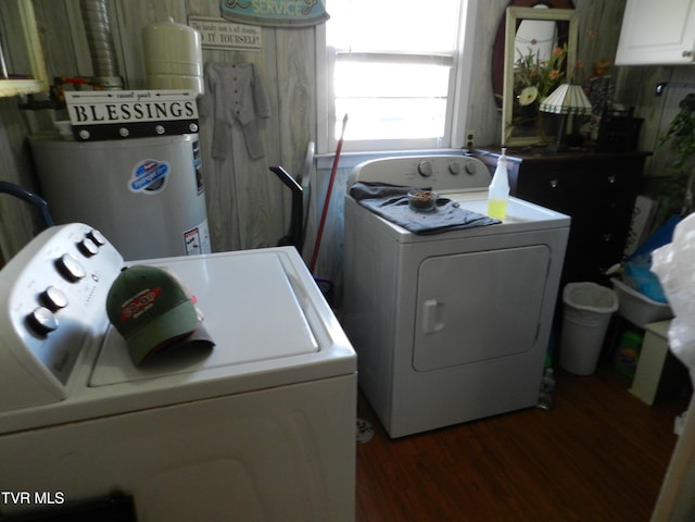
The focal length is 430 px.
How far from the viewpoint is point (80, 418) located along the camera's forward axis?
68 centimetres

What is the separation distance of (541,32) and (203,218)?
2.12 m

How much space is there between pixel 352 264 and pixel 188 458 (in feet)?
4.43

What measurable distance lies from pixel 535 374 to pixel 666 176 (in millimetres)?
1609

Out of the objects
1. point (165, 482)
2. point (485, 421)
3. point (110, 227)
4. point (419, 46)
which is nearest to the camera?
point (165, 482)

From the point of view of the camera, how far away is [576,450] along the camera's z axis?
5.75 feet

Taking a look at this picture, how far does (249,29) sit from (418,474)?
2.05m

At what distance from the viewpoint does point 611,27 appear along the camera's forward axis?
2.59m

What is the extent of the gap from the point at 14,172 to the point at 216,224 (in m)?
0.92

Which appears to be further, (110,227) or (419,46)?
(419,46)

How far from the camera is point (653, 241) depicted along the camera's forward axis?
2246 millimetres

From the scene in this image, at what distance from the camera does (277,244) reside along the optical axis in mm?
2264

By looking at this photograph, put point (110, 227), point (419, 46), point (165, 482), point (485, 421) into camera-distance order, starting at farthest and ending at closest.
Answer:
point (419, 46) > point (485, 421) > point (110, 227) > point (165, 482)

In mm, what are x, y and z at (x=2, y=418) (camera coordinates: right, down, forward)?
(-520, 237, 646)

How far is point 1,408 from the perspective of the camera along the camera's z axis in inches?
25.4

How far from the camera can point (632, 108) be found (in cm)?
239

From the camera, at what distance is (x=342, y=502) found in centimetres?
89

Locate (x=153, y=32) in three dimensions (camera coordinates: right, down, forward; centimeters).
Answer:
(-72, -84, 158)

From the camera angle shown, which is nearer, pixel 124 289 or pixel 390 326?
pixel 124 289

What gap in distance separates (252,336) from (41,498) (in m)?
0.42

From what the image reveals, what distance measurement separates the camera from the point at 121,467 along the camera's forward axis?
73 centimetres

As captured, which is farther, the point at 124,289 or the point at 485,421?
the point at 485,421

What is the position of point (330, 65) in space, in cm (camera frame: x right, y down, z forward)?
(-9, -99, 218)
